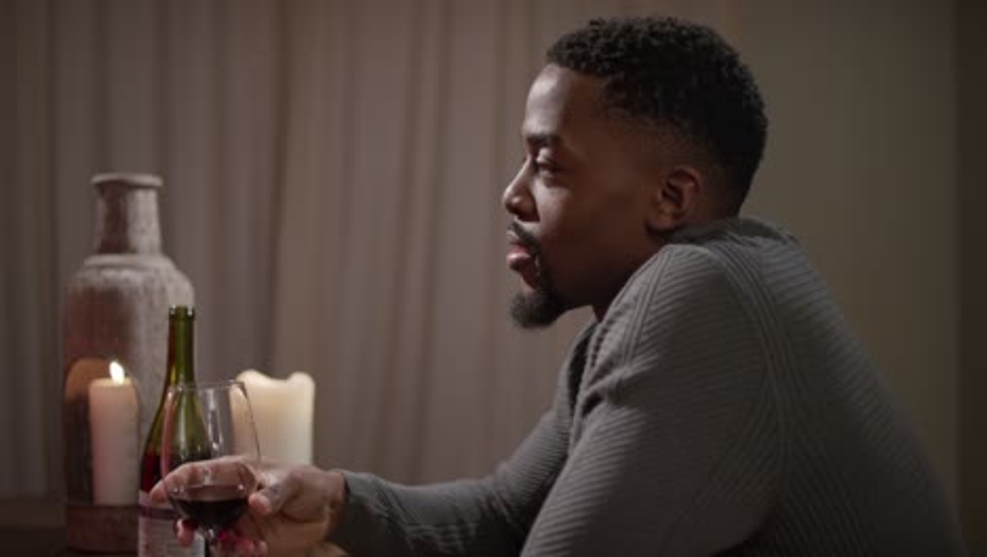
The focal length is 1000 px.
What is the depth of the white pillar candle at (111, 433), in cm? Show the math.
Endpoints: (112, 361), (116, 505)
Real size ≈ 20.7 cm
Size in pixels = √((116 − 112)² + (505 − 361)²) = 144 px
Distance = focal length × real size / size in pixels = 1000 × 20.7 / 144 = 143.8 cm
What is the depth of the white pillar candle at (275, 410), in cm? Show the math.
Endpoints: (296, 372), (296, 463)
Real size ≈ 12.9 cm
Size in pixels = 463 − 372 = 91 px
Distance = focal length × real size / size in pixels = 1000 × 12.9 / 91 = 141.8 cm
